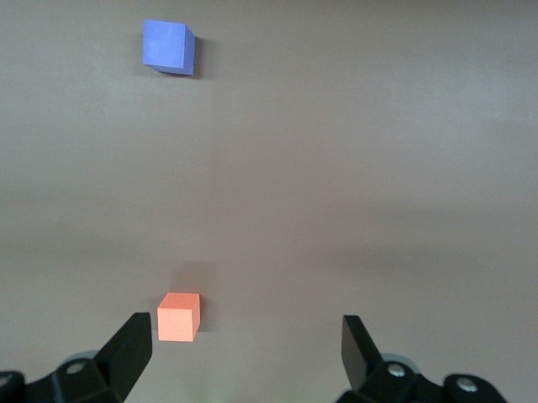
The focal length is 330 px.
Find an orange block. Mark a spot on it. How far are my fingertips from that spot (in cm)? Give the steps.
Where the fingertips would meet: pixel (249, 321), depth ≈ 16.4 cm
Orange block: pixel (178, 317), depth ≈ 56.2 cm
Ahead = object depth - fingertip depth = 56.2 - 16.4 = 39.8 cm
Right of the fingertips ≈ -15.0 cm
Down from the fingertips ≈ 14.0 cm
Total distance = √(ahead² + right² + down²) = √(39.8² + (-15.0)² + 14.0²) = 44.8 cm
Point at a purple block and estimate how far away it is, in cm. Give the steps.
Position in the image: (169, 47)
Opposite edges: (143, 44), (195, 50)
Span in the image = √((195 - 143)² + (50 - 44)²) = 52 px
Physical span ≈ 7.7 cm
Distance from the camera = focal length × physical span / span in the image = 330 × 7.7 / 52 = 48.9 cm
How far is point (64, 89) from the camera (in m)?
0.532
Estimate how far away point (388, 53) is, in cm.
52.3
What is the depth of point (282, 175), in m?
0.565
